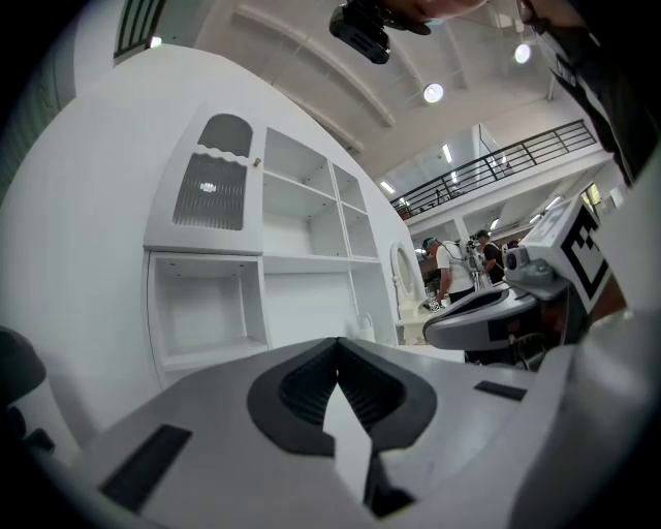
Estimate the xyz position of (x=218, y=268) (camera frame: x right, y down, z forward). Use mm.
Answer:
(-341, 15, 395)

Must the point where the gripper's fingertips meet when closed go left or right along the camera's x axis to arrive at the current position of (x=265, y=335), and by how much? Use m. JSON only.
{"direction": "left", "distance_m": 0.190}

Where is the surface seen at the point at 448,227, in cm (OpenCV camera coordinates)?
(323.3, -99.9, 381.3)

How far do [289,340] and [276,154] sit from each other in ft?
3.131

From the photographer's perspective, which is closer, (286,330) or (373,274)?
(286,330)

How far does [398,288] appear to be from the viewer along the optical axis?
5.118 ft

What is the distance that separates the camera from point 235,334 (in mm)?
495

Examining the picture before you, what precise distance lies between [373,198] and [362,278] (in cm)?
126.3

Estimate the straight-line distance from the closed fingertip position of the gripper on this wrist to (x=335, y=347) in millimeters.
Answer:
13

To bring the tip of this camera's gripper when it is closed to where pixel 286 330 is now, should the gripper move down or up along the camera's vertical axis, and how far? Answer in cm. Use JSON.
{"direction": "down", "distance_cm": 24.9}

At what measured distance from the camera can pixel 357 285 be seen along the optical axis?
1.036 meters

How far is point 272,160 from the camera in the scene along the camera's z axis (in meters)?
0.753

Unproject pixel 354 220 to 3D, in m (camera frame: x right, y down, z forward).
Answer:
(0.131, -0.280, 1.004)

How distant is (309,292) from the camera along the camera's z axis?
79.8 cm

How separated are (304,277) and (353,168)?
1.563m

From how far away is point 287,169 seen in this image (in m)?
0.850

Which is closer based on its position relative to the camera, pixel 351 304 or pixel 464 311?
pixel 464 311

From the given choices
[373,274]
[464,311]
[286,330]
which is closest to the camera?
[464,311]

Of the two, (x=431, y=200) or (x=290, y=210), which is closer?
(x=290, y=210)

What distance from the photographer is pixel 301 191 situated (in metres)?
0.646

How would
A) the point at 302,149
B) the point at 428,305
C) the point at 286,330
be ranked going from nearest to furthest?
1. the point at 286,330
2. the point at 302,149
3. the point at 428,305

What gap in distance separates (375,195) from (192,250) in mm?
2034

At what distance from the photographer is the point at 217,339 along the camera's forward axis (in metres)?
0.445

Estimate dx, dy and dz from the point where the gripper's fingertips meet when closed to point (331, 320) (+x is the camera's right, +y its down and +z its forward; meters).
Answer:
(-0.030, 0.273, 0.736)

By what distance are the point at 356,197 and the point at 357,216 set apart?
16.4 centimetres

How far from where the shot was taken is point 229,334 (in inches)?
18.91

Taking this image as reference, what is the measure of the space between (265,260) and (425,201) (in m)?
5.484
